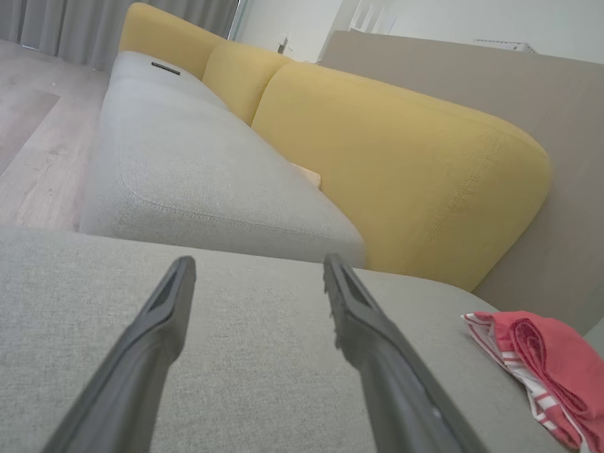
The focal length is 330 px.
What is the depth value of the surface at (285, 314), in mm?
around 295 mm

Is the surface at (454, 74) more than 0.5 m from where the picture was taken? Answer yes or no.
yes

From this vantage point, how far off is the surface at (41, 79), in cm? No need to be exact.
around 186 cm

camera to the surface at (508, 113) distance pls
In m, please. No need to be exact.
around 0.94 m

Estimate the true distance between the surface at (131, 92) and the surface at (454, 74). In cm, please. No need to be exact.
around 103 cm

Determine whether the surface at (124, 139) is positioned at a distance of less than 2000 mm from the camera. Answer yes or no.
yes

